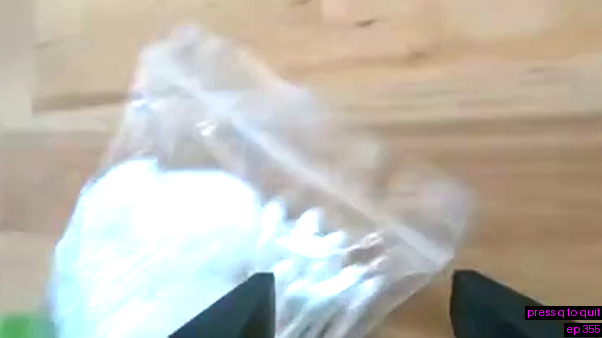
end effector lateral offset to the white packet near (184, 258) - 0.048m left.
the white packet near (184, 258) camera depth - 0.140m.
